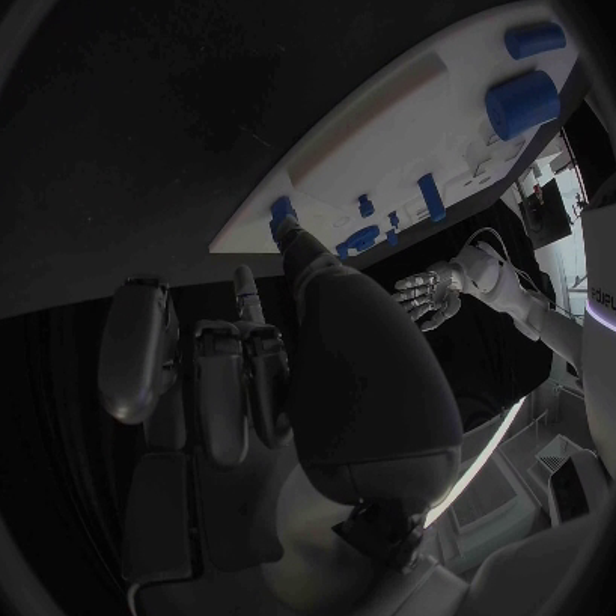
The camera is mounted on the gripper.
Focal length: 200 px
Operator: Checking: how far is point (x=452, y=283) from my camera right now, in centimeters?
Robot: 43.5 centimeters
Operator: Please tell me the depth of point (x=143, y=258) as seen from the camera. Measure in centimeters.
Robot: 15.2 centimeters
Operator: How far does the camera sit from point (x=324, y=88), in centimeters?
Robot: 8.1 centimeters
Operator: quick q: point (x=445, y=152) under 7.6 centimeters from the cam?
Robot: no
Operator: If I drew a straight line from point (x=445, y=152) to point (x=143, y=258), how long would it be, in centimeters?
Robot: 28.5 centimeters
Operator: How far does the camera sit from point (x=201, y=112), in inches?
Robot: 2.7 inches
